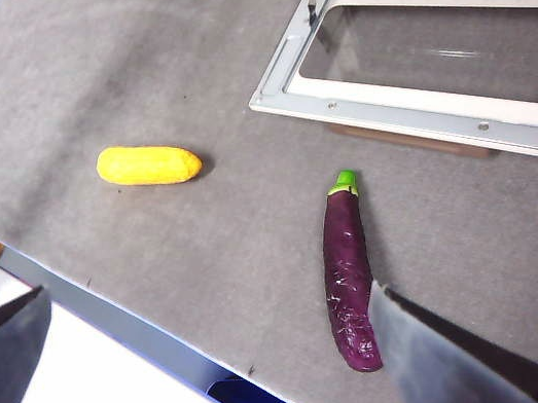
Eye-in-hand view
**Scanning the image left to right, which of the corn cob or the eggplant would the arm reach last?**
The eggplant.

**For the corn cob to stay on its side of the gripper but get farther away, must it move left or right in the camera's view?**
Left.

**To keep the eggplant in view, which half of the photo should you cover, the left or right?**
Left.

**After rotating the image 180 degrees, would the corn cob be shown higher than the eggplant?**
No.

